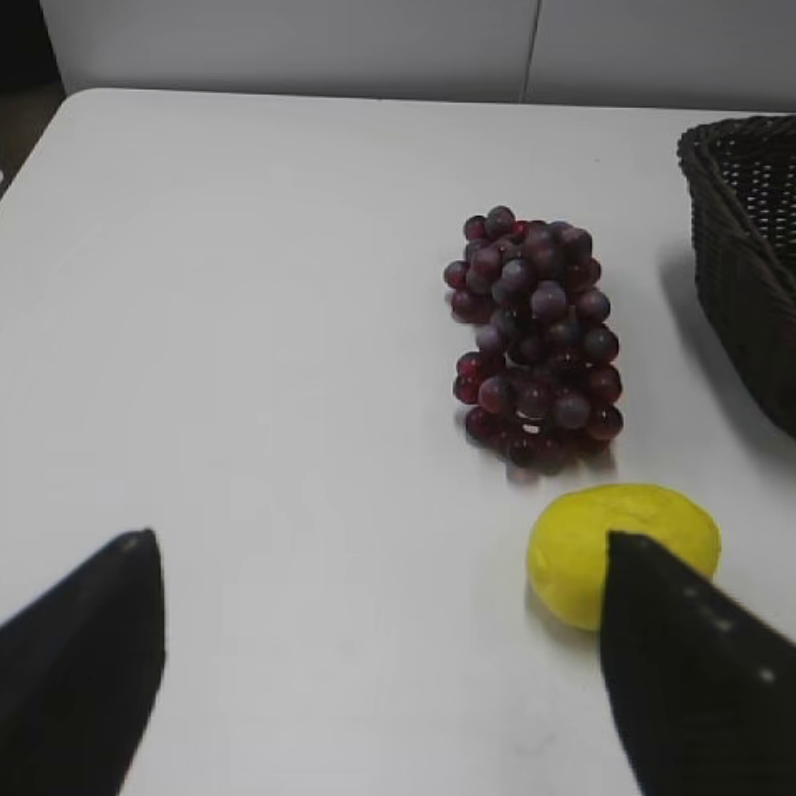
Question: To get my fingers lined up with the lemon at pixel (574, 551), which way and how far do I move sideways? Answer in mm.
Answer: Right by 76 millimeters

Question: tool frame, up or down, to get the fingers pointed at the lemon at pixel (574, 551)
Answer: Down

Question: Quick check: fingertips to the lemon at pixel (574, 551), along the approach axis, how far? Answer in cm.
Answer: 16.6 centimeters

